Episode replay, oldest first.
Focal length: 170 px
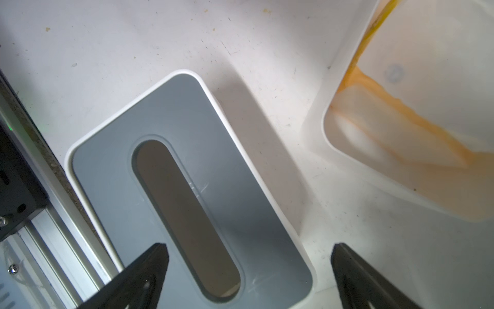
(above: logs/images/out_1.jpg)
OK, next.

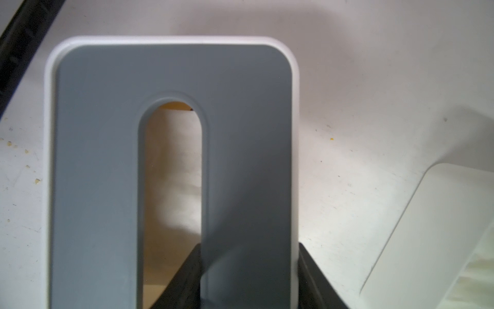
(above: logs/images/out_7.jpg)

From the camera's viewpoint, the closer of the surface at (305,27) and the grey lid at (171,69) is the grey lid at (171,69).
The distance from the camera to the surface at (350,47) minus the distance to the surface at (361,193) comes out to -0.024 meters.
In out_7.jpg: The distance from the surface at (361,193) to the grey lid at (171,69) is 0.204 meters.
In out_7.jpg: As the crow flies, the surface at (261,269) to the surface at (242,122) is 0.063 meters.
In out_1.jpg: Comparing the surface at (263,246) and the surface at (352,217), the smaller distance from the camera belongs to the surface at (263,246).
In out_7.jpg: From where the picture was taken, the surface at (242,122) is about 0.080 meters away.
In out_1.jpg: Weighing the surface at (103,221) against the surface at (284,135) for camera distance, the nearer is the surface at (103,221).
